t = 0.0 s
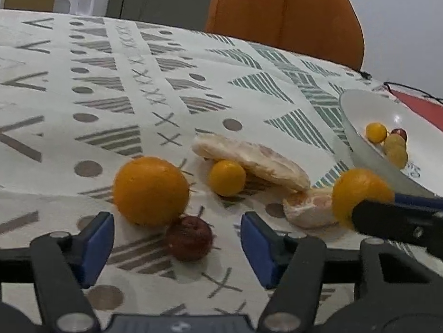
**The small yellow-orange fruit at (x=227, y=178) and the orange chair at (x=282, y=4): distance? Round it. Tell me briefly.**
Best guess: 28 in.

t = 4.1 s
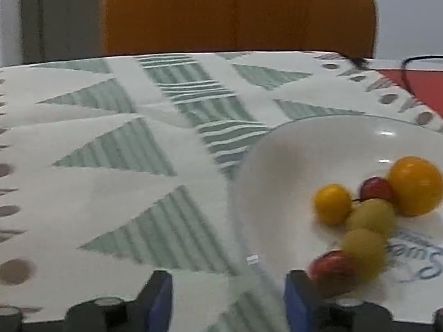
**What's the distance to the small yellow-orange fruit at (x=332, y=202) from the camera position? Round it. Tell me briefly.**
About 10 in from the camera.

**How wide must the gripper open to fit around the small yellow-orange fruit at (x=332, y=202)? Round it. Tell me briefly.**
Close to 1 in.

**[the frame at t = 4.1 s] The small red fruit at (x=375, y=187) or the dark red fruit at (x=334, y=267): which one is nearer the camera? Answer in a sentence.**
It looks like the dark red fruit is nearer.

